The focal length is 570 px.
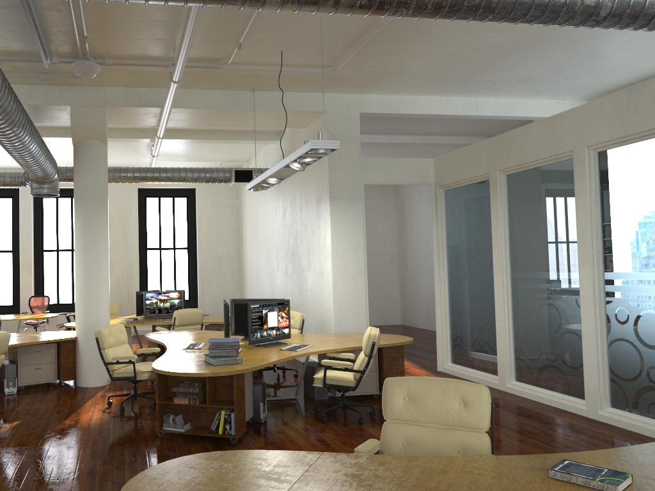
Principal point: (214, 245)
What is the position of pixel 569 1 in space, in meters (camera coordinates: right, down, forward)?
(2.40, -1.65, 3.83)

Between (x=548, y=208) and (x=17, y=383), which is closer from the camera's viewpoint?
(x=548, y=208)

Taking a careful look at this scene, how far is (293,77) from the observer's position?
8.17 meters

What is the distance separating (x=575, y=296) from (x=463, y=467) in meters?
4.78

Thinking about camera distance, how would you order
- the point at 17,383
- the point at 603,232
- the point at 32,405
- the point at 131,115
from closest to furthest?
the point at 603,232, the point at 32,405, the point at 17,383, the point at 131,115

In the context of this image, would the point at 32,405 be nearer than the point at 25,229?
Yes

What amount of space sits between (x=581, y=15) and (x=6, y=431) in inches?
252

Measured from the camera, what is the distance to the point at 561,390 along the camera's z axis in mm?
6654

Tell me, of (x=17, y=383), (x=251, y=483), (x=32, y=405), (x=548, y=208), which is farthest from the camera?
(x=17, y=383)

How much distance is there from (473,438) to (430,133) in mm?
9806

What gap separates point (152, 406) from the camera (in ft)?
22.8

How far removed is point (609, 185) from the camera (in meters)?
5.96

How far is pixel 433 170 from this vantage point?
30.0 feet

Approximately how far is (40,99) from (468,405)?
7027 millimetres

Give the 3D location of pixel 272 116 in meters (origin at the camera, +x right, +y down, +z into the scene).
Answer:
(0.93, -2.07, 9.08)

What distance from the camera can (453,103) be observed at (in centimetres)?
926

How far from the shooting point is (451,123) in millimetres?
11003

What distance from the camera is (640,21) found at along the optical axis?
13.2 ft

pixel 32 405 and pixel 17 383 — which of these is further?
pixel 17 383

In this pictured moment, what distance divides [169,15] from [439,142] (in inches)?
316

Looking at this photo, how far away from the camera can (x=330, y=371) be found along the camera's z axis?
6.42 meters

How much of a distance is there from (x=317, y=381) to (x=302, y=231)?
434 cm

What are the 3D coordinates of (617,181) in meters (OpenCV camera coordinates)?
(4.17, -0.66, 5.87)
